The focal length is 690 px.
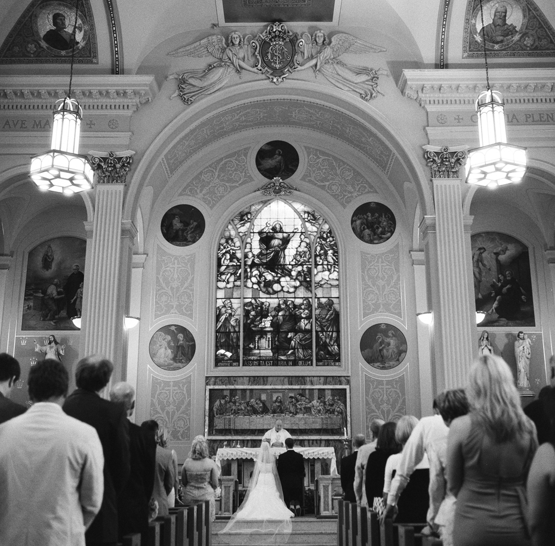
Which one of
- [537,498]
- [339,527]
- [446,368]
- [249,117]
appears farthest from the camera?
[249,117]

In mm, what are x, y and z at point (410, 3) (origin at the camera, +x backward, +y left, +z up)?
(-12680, -2462, 4984)

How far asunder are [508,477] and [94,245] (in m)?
10.2

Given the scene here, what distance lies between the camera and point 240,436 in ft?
47.7

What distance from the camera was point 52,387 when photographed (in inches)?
133

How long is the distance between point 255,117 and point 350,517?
9.99 metres

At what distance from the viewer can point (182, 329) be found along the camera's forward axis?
50.7 ft

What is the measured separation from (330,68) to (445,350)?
5844 millimetres

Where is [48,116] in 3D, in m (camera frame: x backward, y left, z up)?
(-12.80, 4.27, 2.92)

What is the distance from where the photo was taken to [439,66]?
12891mm

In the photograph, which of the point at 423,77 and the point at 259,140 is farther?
the point at 259,140

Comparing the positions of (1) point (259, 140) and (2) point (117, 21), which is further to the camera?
(1) point (259, 140)

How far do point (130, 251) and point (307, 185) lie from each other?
5.36m

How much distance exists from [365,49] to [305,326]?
6.13 m

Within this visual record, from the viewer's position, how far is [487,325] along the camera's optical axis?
50.0ft

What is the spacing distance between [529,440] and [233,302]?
13.1 m

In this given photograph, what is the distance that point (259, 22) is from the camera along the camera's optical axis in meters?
13.3

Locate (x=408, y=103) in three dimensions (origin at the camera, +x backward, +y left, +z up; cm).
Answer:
(-1299, -248, 321)

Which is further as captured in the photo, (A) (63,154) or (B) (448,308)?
(B) (448,308)

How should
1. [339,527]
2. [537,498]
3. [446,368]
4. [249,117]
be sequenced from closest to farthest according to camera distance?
[537,498]
[339,527]
[446,368]
[249,117]

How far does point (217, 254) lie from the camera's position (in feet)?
52.9

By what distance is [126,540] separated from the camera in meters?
4.13

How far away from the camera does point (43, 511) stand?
10.5 ft
